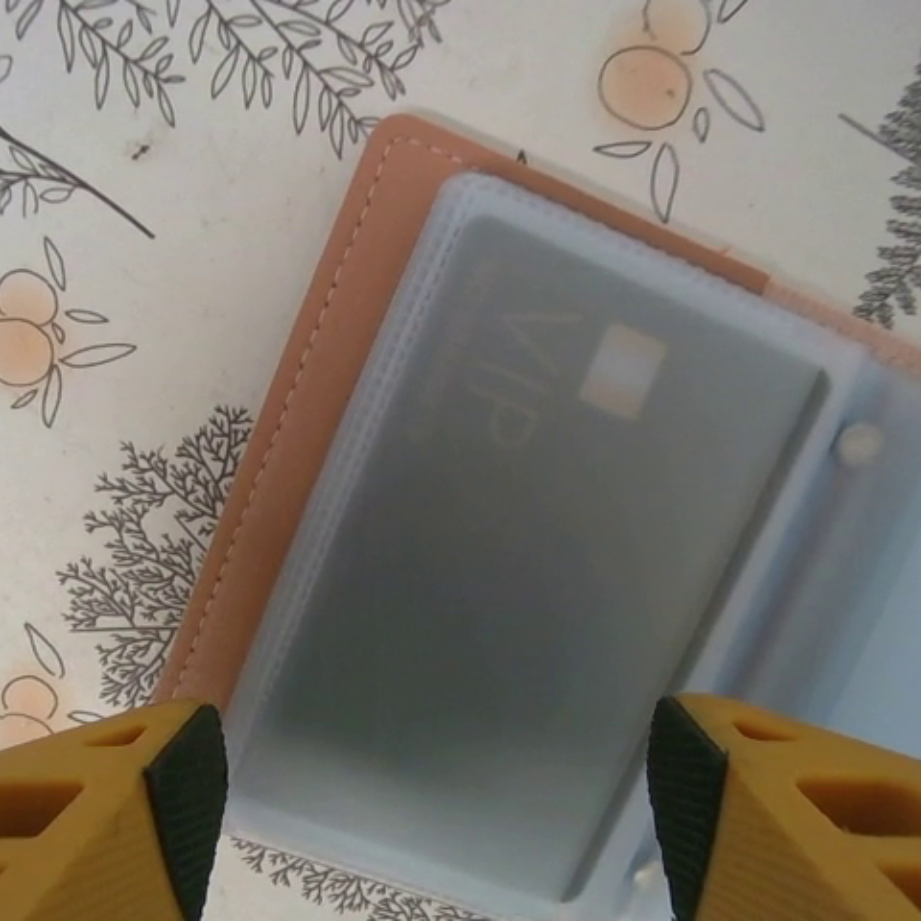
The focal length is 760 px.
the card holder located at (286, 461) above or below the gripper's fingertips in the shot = above
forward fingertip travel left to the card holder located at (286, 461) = 1.1 inches
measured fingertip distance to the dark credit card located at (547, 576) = 1.0 inches
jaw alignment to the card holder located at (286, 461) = left by 0.8 inches, up by 0.9 inches
